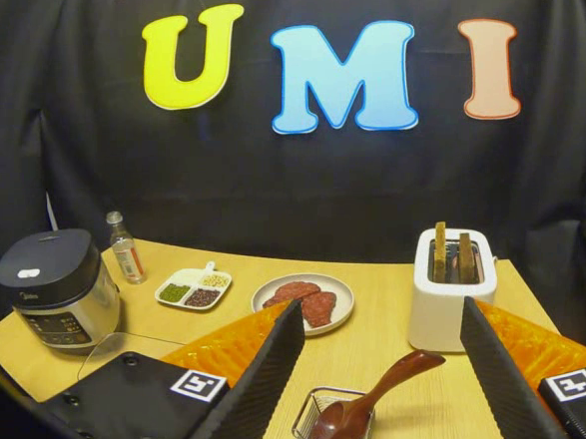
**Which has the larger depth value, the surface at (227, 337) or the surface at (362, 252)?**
The surface at (362, 252).

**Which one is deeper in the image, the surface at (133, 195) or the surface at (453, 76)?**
The surface at (133, 195).

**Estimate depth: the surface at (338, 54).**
0.678 m.

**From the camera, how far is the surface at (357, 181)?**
0.783 m.

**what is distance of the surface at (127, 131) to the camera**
0.875 m.

